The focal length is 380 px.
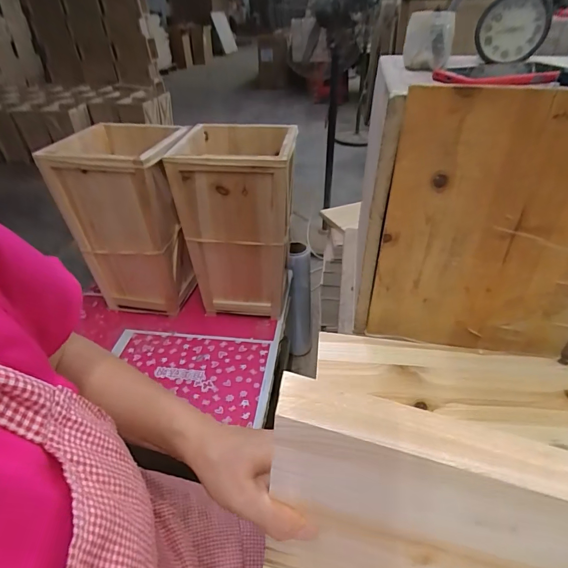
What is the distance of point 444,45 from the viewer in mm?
527

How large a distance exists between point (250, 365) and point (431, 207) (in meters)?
0.592

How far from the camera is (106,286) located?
1.021 meters

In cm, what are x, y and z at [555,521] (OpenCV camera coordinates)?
(15.8, 13.8, 22.4)

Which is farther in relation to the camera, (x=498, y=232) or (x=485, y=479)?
(x=498, y=232)

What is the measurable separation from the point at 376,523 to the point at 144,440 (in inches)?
8.08

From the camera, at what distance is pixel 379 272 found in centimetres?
56.5

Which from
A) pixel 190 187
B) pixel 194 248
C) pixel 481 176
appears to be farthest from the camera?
pixel 194 248

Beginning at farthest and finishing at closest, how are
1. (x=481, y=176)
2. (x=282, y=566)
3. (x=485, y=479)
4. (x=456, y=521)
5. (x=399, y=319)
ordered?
(x=399, y=319) > (x=481, y=176) > (x=282, y=566) > (x=456, y=521) > (x=485, y=479)

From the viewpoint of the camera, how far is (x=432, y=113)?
41.7cm

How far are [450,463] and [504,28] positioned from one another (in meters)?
0.623

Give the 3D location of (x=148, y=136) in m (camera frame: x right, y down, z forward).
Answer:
(-0.339, -0.368, 0.960)

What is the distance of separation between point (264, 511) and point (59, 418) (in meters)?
0.157

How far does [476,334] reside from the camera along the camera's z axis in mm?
582

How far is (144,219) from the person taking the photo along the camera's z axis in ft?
2.802

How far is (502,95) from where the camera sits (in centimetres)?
39.5

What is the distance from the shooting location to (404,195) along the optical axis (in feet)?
1.572

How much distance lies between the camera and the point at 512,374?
53.5 cm

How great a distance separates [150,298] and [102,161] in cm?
36.6

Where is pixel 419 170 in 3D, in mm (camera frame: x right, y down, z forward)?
(163, -136, 460)

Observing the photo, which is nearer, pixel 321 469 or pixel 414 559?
pixel 321 469

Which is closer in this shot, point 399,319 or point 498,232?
point 498,232

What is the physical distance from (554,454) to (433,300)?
0.364 meters
